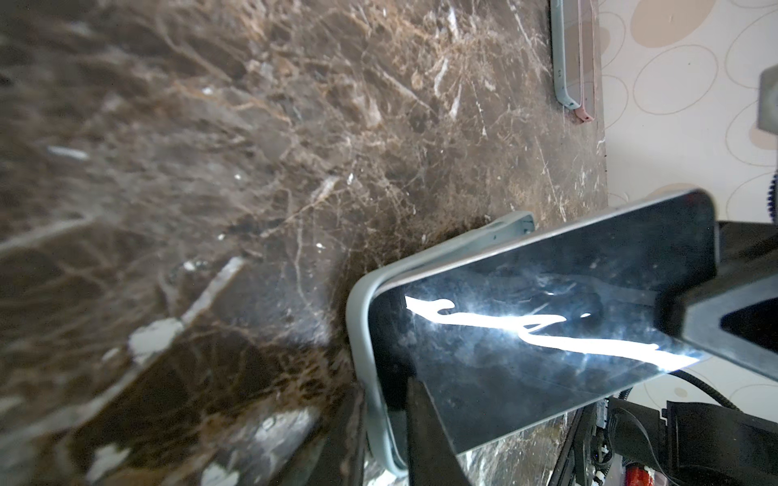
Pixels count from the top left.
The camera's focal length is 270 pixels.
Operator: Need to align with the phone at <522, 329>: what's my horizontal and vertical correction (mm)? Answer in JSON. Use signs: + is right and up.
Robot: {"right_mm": 52, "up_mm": 15}
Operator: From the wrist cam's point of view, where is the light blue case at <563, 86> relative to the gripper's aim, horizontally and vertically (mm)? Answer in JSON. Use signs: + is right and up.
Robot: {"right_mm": 184, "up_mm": 97}
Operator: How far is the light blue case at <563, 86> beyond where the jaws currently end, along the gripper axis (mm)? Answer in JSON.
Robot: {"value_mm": 250}
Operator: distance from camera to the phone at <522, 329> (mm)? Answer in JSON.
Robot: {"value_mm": 102}
